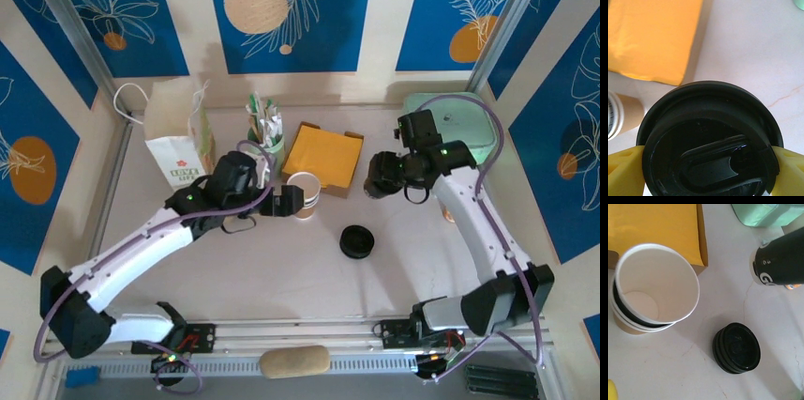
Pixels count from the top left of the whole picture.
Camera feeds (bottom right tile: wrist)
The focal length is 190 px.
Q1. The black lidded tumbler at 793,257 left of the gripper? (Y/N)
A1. N

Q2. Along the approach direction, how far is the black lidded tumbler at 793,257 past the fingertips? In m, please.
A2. 0.180m

